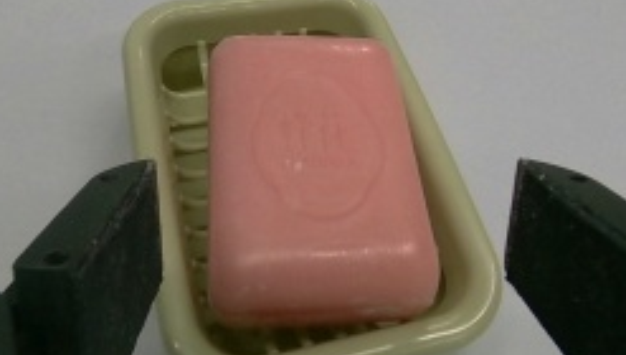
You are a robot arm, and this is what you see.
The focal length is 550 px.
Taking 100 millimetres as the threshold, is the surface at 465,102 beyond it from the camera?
yes
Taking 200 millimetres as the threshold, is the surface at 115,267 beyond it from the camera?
no
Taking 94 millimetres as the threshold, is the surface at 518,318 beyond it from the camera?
yes
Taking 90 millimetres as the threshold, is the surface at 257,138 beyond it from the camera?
yes
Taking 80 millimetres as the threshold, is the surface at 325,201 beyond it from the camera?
yes
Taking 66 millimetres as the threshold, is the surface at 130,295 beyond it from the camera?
yes
